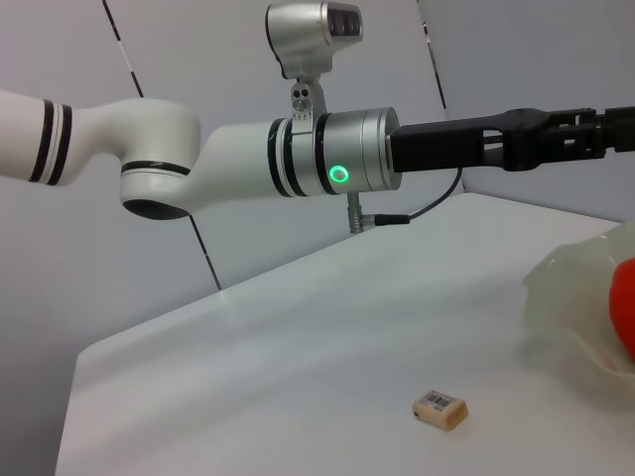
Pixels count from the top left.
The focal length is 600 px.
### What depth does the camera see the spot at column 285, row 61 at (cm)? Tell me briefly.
The spot at column 285, row 61 sits about 41.0 centimeters away.

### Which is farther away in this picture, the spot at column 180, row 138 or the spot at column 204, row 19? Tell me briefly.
The spot at column 204, row 19 is farther.

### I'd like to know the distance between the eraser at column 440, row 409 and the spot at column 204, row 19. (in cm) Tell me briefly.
Straight line: 58.8 centimeters.

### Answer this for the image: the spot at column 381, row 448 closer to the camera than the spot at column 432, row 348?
yes

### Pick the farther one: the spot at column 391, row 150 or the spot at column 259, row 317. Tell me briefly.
the spot at column 259, row 317

